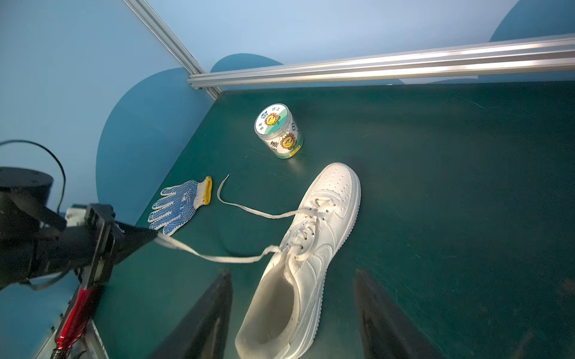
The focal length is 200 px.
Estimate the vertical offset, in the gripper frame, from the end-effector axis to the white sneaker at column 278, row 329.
7.2 in down

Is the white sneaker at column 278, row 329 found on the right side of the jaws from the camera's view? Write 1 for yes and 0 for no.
0

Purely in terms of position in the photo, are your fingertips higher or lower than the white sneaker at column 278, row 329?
higher

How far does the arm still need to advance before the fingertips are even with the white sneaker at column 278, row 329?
2.7 in

